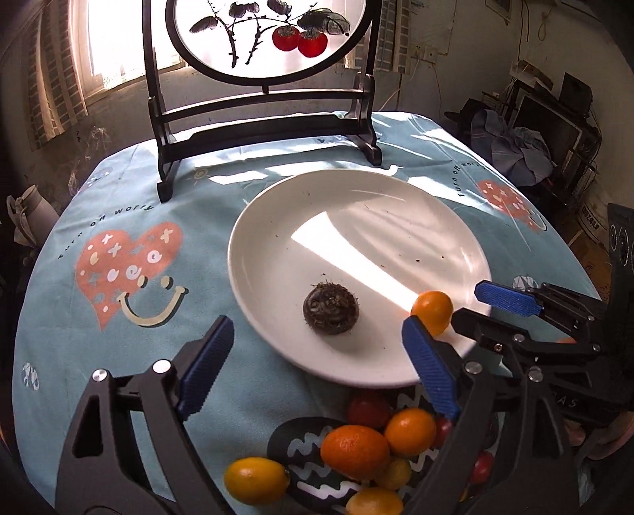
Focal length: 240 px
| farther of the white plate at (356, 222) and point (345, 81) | point (345, 81) |
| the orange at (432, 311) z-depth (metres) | 0.174 |
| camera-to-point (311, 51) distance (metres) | 0.264 |
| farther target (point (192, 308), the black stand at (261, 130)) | black stand at (261, 130) |
